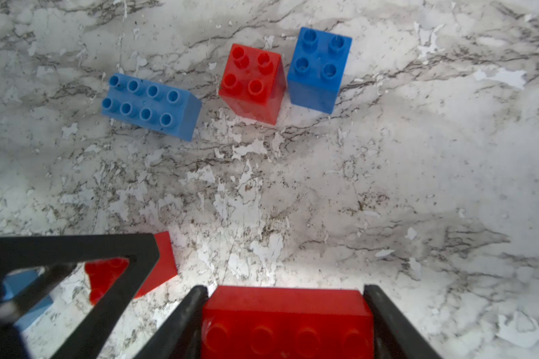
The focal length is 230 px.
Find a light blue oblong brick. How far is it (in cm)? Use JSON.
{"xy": [150, 107], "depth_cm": 16.5}
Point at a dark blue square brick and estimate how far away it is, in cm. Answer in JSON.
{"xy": [319, 68], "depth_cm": 13.5}
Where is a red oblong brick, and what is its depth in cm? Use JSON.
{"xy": [287, 324], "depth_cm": 6.6}
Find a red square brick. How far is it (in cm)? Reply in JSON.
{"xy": [251, 81], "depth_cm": 13.4}
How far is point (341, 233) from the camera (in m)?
0.160
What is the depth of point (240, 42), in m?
0.182
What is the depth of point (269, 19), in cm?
18.1
